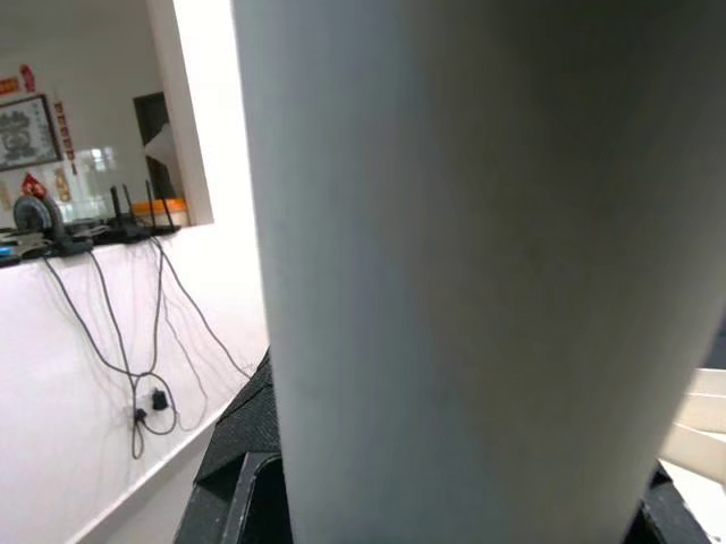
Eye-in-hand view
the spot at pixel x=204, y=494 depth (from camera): 2.5 inches
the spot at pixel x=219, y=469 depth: 2.6 inches
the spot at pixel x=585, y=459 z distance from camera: 2.3 inches
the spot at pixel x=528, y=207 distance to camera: 1.9 inches
